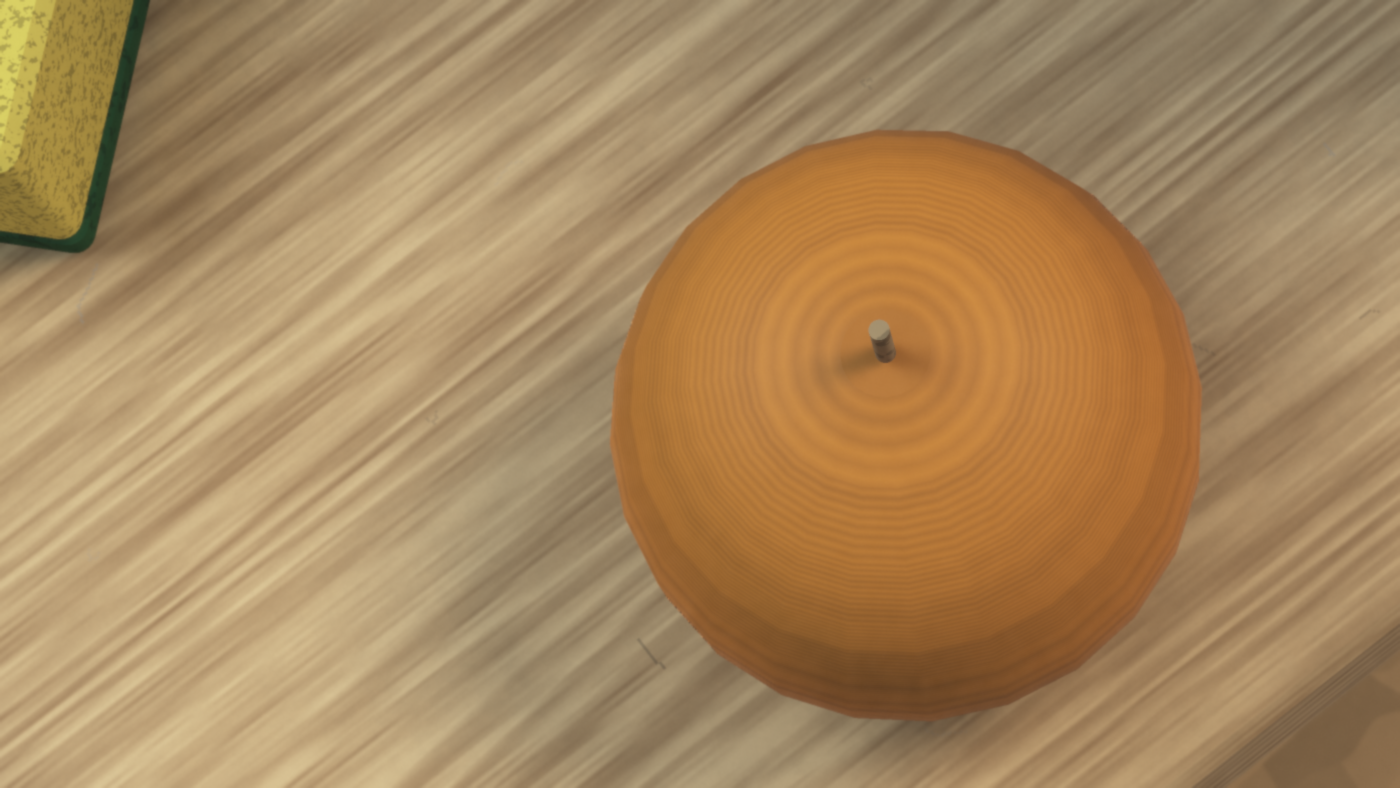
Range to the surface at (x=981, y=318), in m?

0.446

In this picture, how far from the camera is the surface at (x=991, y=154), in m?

0.466

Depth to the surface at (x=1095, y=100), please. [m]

0.523

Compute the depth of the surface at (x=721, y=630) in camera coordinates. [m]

0.464

